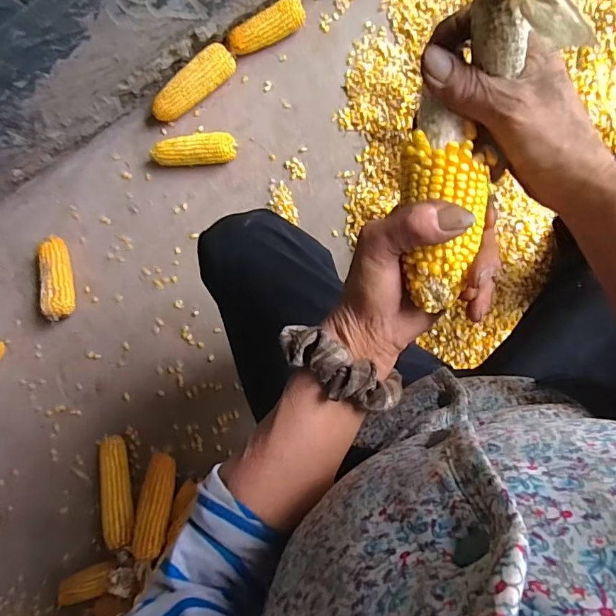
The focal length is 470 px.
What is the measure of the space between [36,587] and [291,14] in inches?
49.41

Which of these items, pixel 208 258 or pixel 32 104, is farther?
pixel 32 104

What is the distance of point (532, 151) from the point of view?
0.244 meters

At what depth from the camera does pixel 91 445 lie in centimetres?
104.1

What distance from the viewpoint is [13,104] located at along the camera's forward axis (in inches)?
34.43

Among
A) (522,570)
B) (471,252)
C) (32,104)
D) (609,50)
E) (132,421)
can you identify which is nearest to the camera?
(522,570)

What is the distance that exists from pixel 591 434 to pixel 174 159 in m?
0.935

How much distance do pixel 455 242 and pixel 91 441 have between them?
99.4cm

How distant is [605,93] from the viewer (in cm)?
72.9

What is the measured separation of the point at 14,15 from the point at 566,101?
0.804 metres

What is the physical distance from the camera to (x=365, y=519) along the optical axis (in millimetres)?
194

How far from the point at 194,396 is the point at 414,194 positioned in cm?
81.2

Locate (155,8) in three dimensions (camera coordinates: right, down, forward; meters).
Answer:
(-0.244, -0.493, 0.801)

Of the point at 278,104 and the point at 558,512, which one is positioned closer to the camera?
the point at 558,512

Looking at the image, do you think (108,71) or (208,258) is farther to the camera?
(108,71)

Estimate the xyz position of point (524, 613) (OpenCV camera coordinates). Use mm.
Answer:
(61, 86, 126)

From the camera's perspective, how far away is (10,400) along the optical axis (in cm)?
109.7

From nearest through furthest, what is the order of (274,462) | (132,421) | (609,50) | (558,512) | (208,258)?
1. (558,512)
2. (274,462)
3. (208,258)
4. (609,50)
5. (132,421)

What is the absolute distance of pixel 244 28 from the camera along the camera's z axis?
924 mm

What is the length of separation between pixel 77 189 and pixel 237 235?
74.6 cm

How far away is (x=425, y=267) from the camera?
26.4 centimetres

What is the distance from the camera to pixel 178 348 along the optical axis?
1.003 m

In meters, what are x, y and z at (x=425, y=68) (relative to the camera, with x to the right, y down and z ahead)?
(0.065, -0.130, 0.246)
